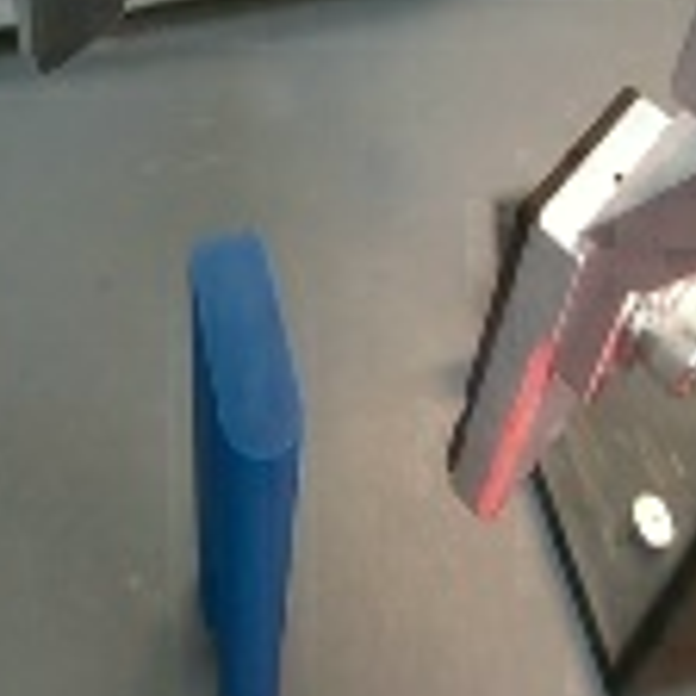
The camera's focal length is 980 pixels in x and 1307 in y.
Question: Please determine whether the surface at (15, 636) is closer to the camera than the surface at (195, 233).
Answer: Yep

Question: What is the distance between the surface at (475, 251) and the surface at (52, 612), measured point to point, in millimetres?
Answer: About 164 mm.

Question: What's the range from the camera to the surface at (475, 251), in millimetres?
Answer: 334 mm from the camera.

Question: is the surface at (52, 612) more distant from the lens than the surface at (649, 65)
Answer: Nope

Question: Relative to the camera, is the surface at (413, 692) nearer than the surface at (114, 77)?
Answer: Yep

